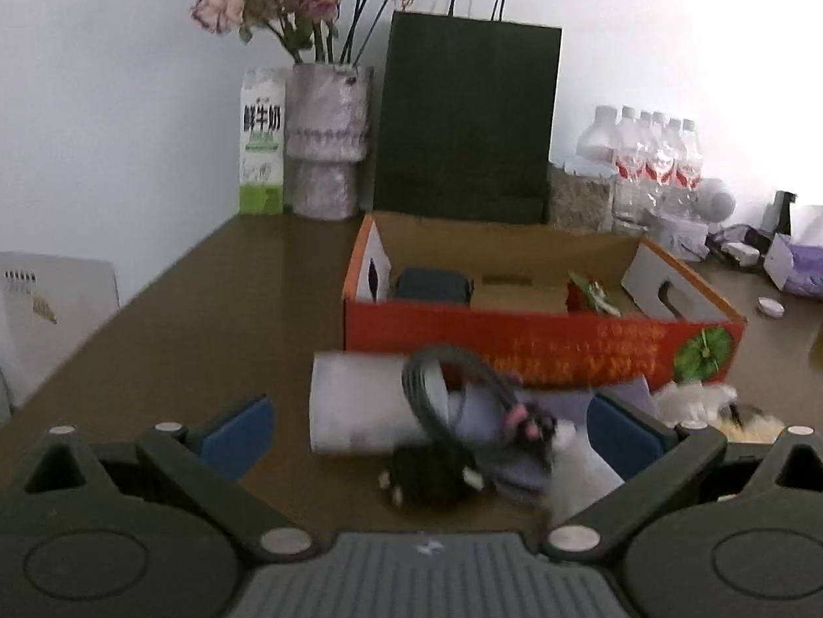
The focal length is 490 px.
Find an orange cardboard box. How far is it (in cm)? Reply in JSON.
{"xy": [535, 345], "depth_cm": 34.6}
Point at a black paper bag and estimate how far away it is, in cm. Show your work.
Position in the image: (466, 124)
Opposite edges: (374, 111), (551, 125)
Span in the image = sqrt((551 - 374)^2 + (125 - 111)^2) = 178 px
Actual span ≈ 26.1 cm
Depth = focal length * actual span / span in the image = 490 * 26.1 / 178 = 71.8 cm
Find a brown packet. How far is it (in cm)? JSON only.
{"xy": [518, 291], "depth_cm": 55.7}
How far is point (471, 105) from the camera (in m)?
0.686
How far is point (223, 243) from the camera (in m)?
0.618
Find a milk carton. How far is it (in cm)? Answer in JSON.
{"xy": [263, 144], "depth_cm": 72.0}
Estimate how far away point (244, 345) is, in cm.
40.0
